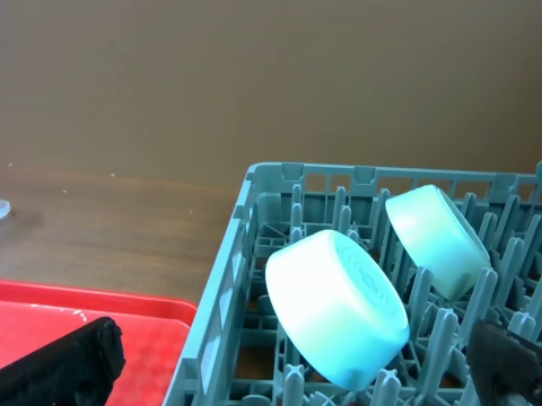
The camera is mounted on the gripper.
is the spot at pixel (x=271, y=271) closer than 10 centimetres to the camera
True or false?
false
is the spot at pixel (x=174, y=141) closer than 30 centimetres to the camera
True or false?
false
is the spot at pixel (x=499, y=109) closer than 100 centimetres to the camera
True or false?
true
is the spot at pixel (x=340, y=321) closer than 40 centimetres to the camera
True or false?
true
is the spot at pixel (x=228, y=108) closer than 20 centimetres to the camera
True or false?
false
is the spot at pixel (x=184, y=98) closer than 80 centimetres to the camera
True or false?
true
